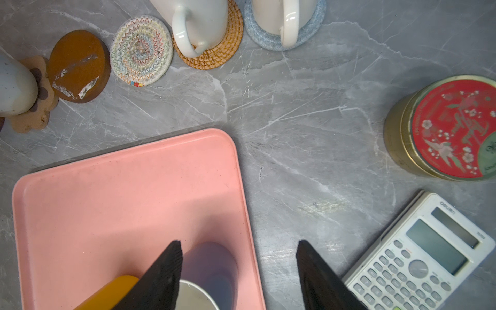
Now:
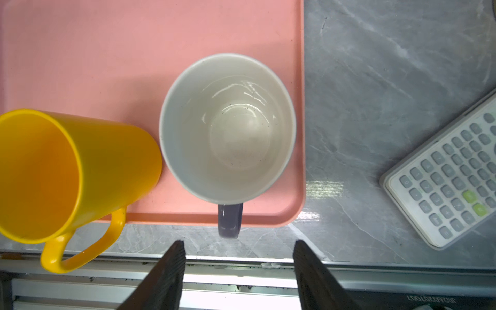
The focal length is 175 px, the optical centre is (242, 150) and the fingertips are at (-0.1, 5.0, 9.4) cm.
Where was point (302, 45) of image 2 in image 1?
[243, 193]
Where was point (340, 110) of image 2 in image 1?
[285, 239]
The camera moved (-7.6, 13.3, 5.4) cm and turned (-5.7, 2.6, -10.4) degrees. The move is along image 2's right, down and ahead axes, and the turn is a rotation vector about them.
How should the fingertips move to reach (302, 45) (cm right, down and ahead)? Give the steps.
Match in image 1: (243, 193)
Lens distortion: small
Without the rotation = (243, 193) rotated by (5.7, -2.6, 10.4) degrees = (229, 174)
Parallax in y = 174 − 45 = 129 px
Pixels from centre = 174 − 150 = 24 px
Depth = (focal length × move down − pixels from centre × move ahead) / parallax = (175 × 13.3 − 24 × 5.4) / 129 = (2327.5 − 129.6) / 129 = 2197.9 / 129 = 17.0 cm
Right of the camera ≈ 5.9 cm
Down from the camera ≈ -9.6 cm
Offset = (right, down, depth) − fingertips = (5.9, -9.6, 17.0) − (-0.1, 5.0, 9.4) = (6.0, -14.6, 7.6) cm
Between the fingers? no
